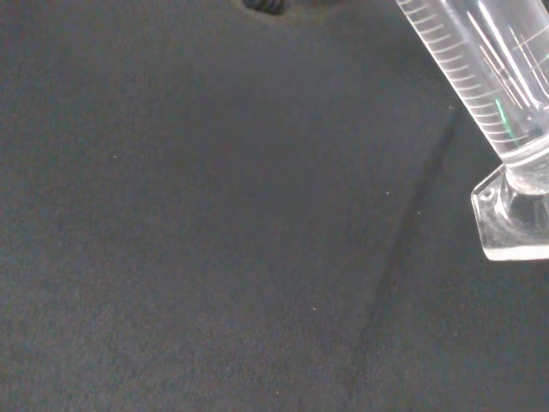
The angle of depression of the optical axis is 81 degrees.
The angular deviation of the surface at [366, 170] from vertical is 90 degrees.
